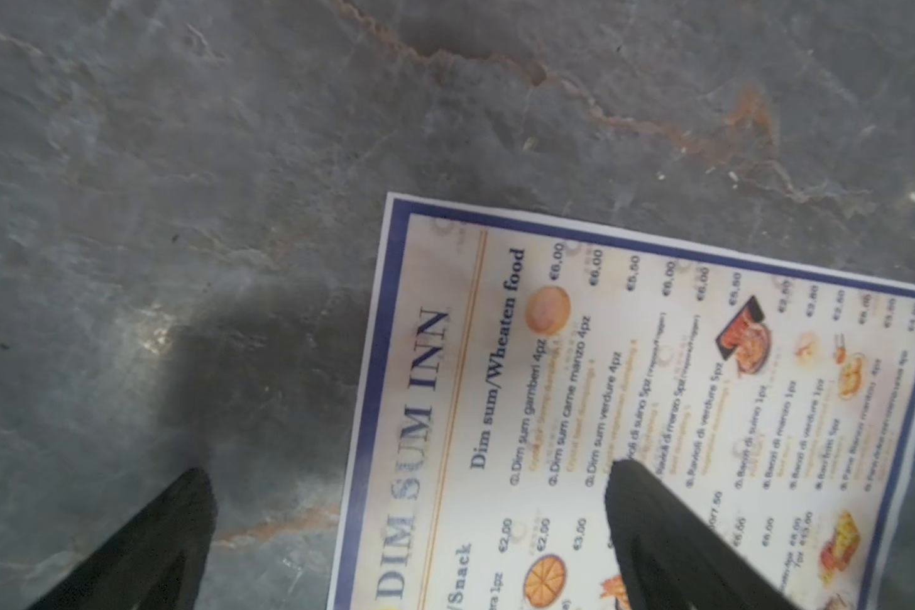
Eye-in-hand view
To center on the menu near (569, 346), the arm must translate right.
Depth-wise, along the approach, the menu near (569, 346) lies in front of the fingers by 3 cm.
